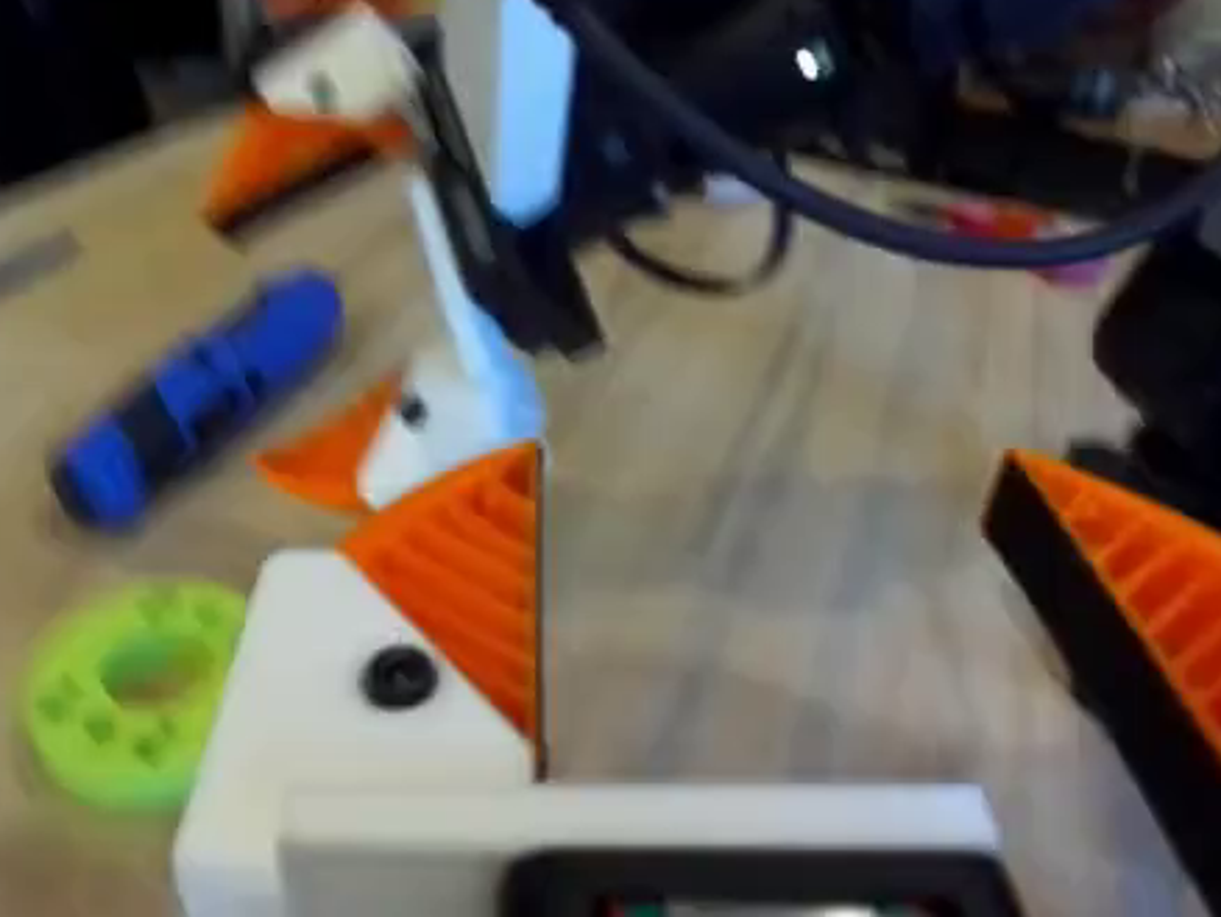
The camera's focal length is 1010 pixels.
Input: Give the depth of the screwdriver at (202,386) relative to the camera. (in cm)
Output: 47.6cm.
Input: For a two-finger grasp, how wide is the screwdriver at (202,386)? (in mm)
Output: 48mm.
